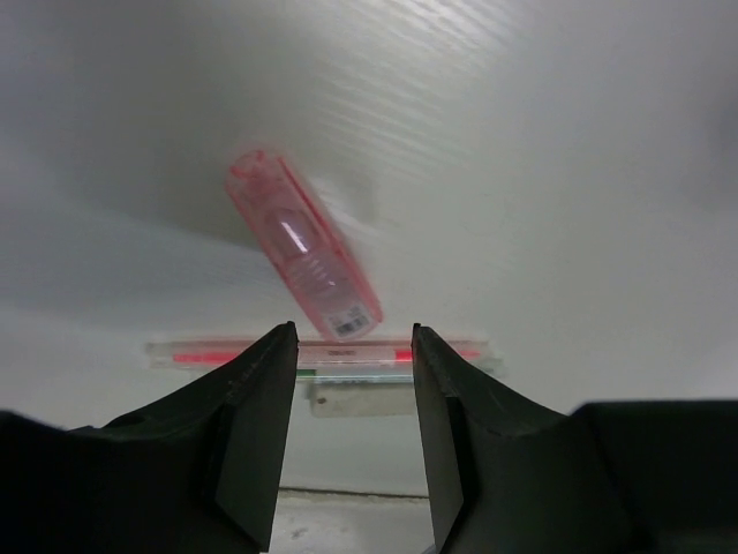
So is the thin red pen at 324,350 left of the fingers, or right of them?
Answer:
left
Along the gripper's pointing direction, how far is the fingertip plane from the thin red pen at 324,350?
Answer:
0.022 meters
